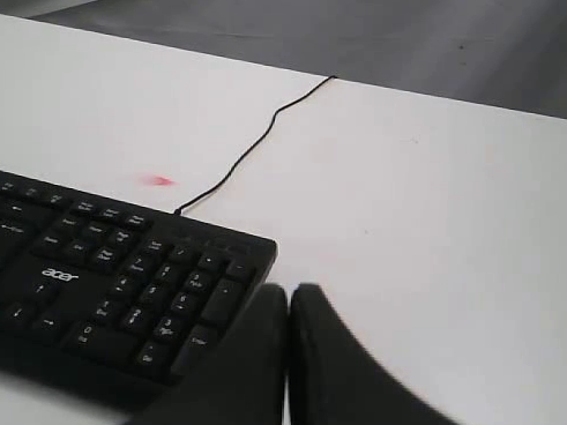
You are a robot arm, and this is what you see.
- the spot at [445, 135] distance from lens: 0.607 m
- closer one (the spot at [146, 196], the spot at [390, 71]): The spot at [146, 196]
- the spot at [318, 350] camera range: 0.087 m
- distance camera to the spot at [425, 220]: 0.475 m
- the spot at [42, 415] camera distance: 0.300 m
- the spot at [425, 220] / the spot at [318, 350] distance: 0.404 m
